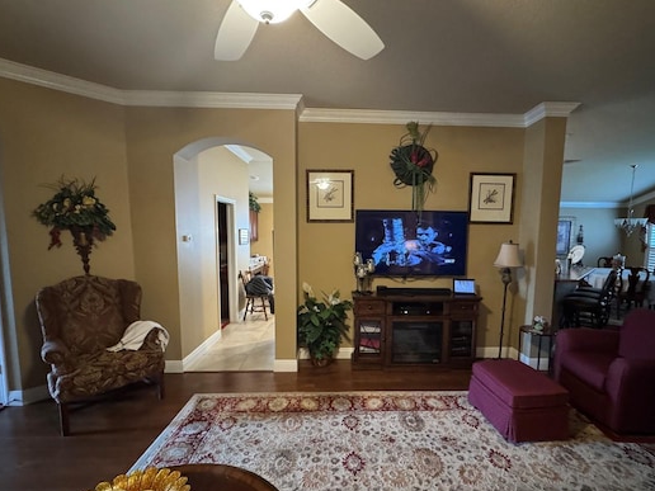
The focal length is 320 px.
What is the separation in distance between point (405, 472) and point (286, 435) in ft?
2.97

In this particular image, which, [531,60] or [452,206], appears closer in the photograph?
[531,60]

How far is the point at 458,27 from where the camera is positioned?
2.11 metres

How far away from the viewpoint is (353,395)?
9.43 feet

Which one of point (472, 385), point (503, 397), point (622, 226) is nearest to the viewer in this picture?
point (503, 397)

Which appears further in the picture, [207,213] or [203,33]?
[207,213]

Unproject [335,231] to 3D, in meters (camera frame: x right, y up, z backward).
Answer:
(0.12, 0.15, -3.76)

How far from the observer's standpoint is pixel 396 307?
3.50 metres

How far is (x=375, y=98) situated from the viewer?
3274 mm

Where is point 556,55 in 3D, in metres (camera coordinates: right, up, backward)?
(1.74, 1.42, -2.34)

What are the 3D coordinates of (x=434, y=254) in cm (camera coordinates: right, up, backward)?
(130, -12, -368)

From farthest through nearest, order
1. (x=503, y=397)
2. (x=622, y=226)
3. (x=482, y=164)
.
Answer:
1. (x=622, y=226)
2. (x=482, y=164)
3. (x=503, y=397)

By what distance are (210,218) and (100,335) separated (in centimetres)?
189

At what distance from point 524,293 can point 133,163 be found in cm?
447

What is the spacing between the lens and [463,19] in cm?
204

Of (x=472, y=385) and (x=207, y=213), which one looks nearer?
(x=472, y=385)

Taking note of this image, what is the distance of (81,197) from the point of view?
3.17 metres

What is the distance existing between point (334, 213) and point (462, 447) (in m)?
2.59

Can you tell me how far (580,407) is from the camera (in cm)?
244

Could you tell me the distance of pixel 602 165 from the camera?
5.73 metres

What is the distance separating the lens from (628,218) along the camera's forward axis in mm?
7304

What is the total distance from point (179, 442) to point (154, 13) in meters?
2.89

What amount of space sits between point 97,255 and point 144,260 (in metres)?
0.39
